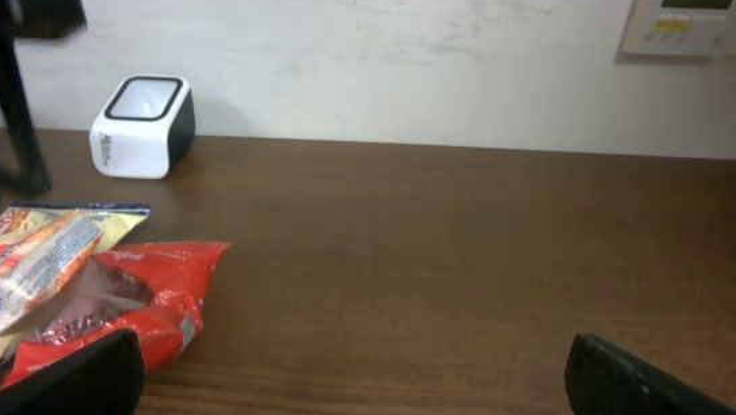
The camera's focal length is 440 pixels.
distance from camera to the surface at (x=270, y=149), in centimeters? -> 59 cm
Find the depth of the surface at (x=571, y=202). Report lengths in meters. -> 0.51 m
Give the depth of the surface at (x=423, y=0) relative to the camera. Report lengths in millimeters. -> 542 mm
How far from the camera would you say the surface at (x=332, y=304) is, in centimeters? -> 35 cm
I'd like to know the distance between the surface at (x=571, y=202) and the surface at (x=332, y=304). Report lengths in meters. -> 0.32 m
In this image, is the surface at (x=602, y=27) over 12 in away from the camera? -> yes
